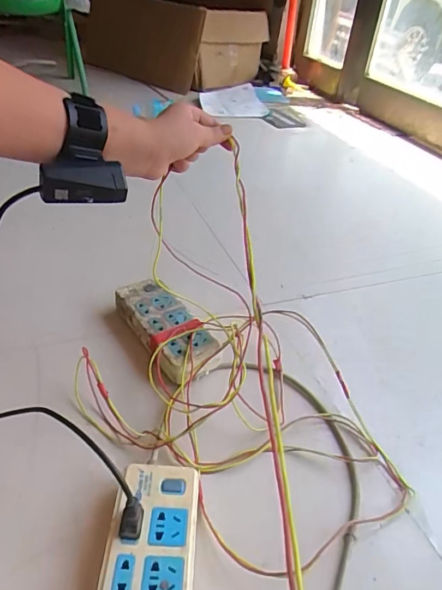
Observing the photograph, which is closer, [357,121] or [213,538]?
[213,538]

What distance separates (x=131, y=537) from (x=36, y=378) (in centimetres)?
26.3

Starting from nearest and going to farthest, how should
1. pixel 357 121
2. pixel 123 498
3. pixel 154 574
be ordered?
pixel 154 574 → pixel 123 498 → pixel 357 121

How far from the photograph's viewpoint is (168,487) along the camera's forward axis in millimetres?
424

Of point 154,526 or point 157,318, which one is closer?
point 154,526

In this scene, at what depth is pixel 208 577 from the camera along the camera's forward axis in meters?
0.40

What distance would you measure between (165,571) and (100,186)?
33.3 centimetres

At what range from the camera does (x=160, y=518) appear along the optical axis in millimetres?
401

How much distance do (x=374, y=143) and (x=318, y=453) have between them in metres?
1.16

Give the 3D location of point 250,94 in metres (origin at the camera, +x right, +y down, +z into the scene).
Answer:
(0.117, -0.787, 1.706)

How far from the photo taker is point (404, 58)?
1.73 m

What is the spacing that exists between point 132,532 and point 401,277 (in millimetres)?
629

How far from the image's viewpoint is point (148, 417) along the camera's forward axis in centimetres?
53.8

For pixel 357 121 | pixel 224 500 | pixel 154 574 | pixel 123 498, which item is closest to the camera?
pixel 154 574

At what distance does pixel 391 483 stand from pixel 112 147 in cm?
46.2

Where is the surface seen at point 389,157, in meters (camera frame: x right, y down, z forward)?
(0.498, -0.404, 1.281)

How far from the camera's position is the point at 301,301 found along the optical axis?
0.72 meters

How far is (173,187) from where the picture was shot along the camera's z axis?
77.8 centimetres

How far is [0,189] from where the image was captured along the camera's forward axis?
1.200 ft

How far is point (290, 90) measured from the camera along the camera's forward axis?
186.9 cm

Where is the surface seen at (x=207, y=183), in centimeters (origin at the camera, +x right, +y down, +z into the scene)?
(-2.3, -18.9, 74.2)

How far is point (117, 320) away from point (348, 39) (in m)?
1.98

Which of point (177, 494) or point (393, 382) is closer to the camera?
point (177, 494)
